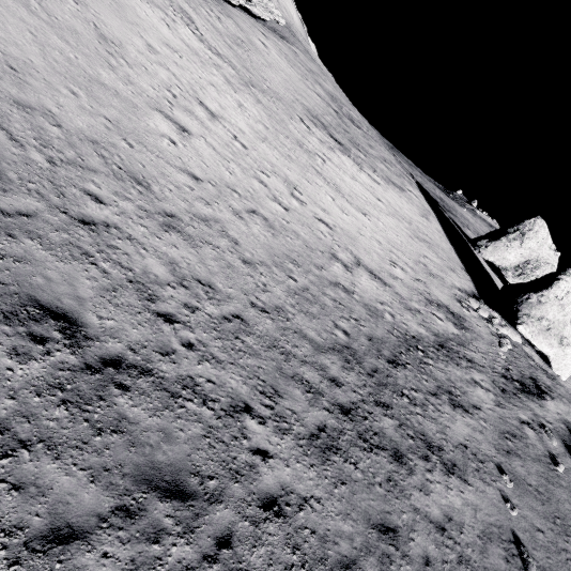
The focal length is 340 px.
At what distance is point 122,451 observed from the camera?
20.2 ft

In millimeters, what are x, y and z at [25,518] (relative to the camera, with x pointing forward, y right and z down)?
(4768, -3746, 3348)

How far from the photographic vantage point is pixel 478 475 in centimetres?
1244

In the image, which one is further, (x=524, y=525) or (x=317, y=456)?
(x=524, y=525)

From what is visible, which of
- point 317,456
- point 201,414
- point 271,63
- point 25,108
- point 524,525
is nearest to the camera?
point 201,414

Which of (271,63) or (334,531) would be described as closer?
(334,531)

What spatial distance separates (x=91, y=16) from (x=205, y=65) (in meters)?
6.12

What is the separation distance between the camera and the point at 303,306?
42.9ft

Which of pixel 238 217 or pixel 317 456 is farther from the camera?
pixel 238 217

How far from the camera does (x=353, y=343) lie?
44.0 feet

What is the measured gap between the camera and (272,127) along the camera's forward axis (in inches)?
822

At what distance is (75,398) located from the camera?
6245mm

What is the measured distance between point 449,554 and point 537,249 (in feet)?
110

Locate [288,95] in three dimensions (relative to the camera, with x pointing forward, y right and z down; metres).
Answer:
(25.38, 0.18, -13.79)

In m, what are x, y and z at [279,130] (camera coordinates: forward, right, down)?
(21.31, -0.37, -9.46)

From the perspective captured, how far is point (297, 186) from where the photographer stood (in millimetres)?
18849

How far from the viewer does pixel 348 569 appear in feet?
24.4

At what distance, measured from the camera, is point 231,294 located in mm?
11076

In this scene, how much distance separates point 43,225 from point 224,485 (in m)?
7.24

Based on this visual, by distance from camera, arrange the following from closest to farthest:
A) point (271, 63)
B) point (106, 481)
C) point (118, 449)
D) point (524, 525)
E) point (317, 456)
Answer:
point (106, 481) → point (118, 449) → point (317, 456) → point (524, 525) → point (271, 63)

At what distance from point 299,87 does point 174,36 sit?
12.7m

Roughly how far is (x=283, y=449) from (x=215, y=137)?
542 inches

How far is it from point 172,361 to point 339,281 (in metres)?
9.54
